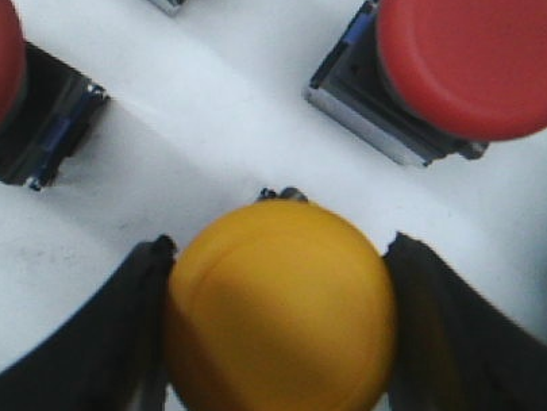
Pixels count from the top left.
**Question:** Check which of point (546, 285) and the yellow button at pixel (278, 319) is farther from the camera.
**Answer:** point (546, 285)

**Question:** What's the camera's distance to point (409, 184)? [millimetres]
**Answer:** 183 millimeters

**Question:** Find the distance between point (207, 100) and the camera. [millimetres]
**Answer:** 178 millimeters

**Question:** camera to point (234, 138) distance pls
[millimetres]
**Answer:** 179 millimeters

